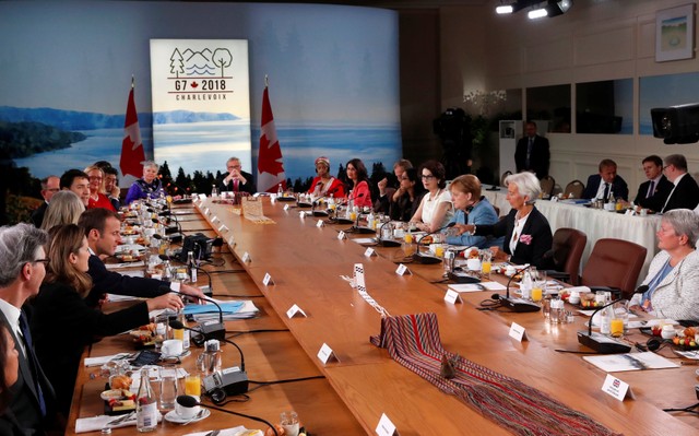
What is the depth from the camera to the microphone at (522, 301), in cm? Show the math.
Opposite edges: (528, 265), (528, 312)
Actual span across the view: about 21.1 cm
Span in pixels = 312 - 265 = 47 px
Focal length: about 840 px
Distance = focal length * actual span / span in pixels = 840 * 21.1 / 47 = 377.1 cm
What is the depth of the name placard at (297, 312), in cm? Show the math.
Opposite edges: (285, 314), (306, 314)
Actual span across the view: about 8.6 cm
Span in pixels = 306 - 285 = 21 px
Distance = focal length * actual span / span in pixels = 840 * 8.6 / 21 = 344.0 cm
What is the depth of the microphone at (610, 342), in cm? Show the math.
Opposite edges: (580, 343), (646, 286)
Actual span across the view: about 32.5 cm
Span in pixels = sqrt((646 - 580)^2 + (343 - 286)^2) = 87 px
Distance = focal length * actual span / span in pixels = 840 * 32.5 / 87 = 313.8 cm
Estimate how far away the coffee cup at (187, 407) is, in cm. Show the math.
Opposite edges: (175, 409), (200, 409)
Actual span across the view: about 7.6 cm
Span in pixels = 200 - 175 = 25 px
Distance = focal length * actual span / span in pixels = 840 * 7.6 / 25 = 255.4 cm
